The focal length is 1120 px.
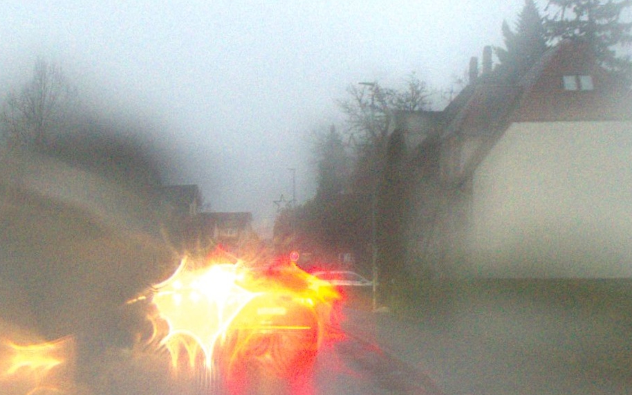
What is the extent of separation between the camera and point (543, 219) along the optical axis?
42.3 m

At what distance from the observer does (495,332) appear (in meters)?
24.0

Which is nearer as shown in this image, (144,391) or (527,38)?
(144,391)

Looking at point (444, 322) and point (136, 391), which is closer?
point (136, 391)

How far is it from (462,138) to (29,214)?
20.1 metres

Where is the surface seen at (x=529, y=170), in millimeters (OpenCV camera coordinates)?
(8097, -961, 42494)

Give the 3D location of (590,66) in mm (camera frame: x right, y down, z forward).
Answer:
(10840, -4936, 44333)

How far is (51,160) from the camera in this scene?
5007 cm

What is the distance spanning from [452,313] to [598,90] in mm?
18551

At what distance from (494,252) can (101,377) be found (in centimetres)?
2740

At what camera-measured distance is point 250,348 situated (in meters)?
19.8

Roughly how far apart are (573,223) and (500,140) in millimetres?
4063

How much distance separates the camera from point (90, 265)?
74.0m

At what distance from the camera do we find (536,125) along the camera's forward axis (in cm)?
4257

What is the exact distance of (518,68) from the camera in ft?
237

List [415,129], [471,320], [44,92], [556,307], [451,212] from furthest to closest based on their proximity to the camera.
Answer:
[415,129] → [44,92] → [451,212] → [471,320] → [556,307]

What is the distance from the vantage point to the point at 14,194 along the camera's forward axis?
50621 mm

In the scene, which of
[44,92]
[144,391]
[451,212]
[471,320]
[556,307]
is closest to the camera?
[144,391]

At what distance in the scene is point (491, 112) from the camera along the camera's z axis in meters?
44.8

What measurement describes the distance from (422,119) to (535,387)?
47.9 metres

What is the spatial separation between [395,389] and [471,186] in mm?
28320

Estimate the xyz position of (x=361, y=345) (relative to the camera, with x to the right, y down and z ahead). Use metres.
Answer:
(0.81, 2.54, 19.99)

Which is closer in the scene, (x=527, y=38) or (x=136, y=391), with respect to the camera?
(x=136, y=391)
